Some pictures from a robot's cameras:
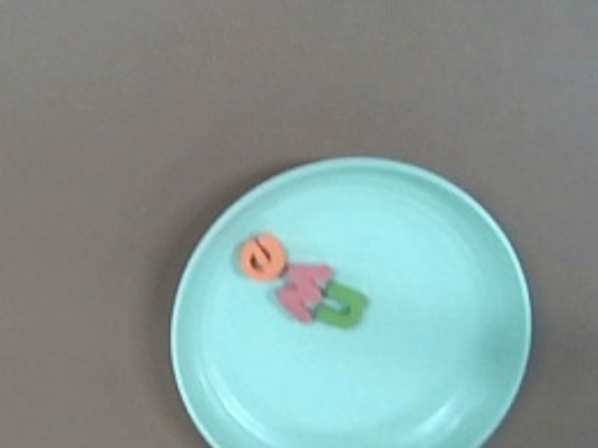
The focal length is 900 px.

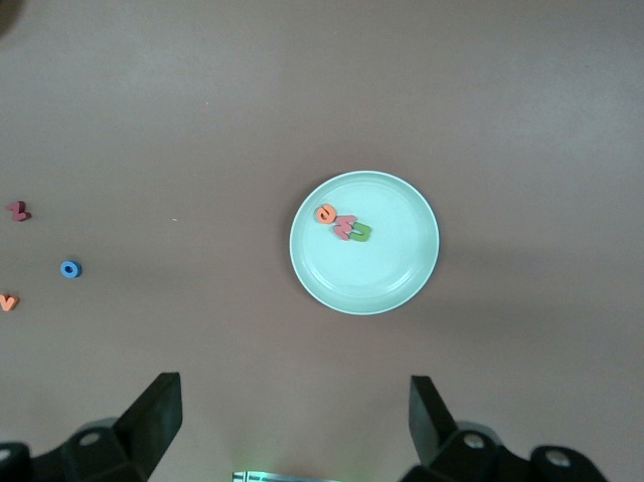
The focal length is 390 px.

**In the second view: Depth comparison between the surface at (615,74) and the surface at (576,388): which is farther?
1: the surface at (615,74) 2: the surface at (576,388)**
2

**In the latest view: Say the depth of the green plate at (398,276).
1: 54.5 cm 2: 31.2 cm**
1

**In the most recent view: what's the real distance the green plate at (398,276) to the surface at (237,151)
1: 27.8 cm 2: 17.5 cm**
1

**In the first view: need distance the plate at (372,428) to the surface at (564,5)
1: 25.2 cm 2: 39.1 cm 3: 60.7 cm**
1

